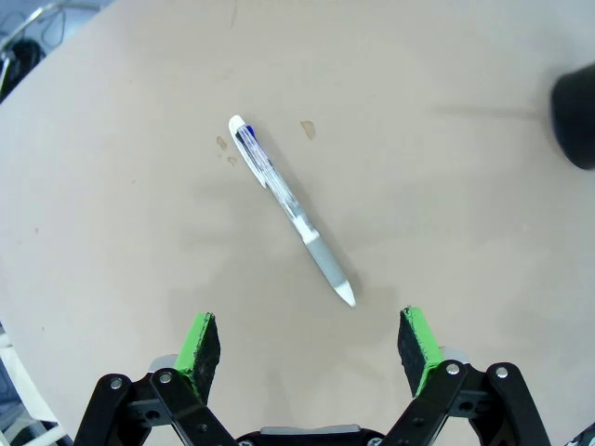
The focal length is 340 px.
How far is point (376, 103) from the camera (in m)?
0.20
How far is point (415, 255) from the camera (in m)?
0.21
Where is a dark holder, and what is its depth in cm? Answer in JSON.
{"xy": [577, 116], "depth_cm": 16.5}
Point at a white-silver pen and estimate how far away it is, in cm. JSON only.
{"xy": [290, 209], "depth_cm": 20.3}
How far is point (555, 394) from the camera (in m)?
0.21
